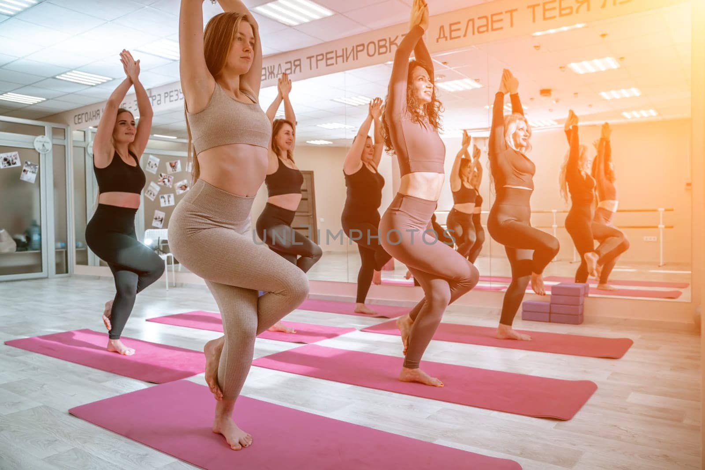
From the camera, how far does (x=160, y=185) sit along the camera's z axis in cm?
912

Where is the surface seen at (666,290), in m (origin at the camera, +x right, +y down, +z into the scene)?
(2.55, 0.45, 4.15)

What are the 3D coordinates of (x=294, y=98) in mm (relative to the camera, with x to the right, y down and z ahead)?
(-765, -1783, 6711)

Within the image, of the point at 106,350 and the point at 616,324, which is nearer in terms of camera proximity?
the point at 106,350

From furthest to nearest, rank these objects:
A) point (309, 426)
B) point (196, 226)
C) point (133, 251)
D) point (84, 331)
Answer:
point (84, 331)
point (133, 251)
point (309, 426)
point (196, 226)

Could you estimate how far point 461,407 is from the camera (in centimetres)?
232

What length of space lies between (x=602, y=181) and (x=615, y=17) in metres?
1.34

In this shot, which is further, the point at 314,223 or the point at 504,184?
the point at 314,223

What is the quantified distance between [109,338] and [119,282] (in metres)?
0.44

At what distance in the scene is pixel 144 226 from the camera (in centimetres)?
903

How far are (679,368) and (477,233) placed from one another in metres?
2.41

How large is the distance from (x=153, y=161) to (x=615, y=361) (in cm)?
820

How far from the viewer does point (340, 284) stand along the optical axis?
6.00 meters

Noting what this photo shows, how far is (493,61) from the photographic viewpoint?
4.95m

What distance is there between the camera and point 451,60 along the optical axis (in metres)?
5.16

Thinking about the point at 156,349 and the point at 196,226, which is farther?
the point at 156,349

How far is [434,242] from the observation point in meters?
2.55

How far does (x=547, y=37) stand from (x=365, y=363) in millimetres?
3380

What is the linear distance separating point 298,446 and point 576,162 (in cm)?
373

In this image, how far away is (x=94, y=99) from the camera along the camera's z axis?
8.67 metres

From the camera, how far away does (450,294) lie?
272 centimetres

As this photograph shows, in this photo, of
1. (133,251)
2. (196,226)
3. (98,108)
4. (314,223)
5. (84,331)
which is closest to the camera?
(196,226)

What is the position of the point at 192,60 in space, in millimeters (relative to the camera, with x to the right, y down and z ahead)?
(-522, -570, 1669)
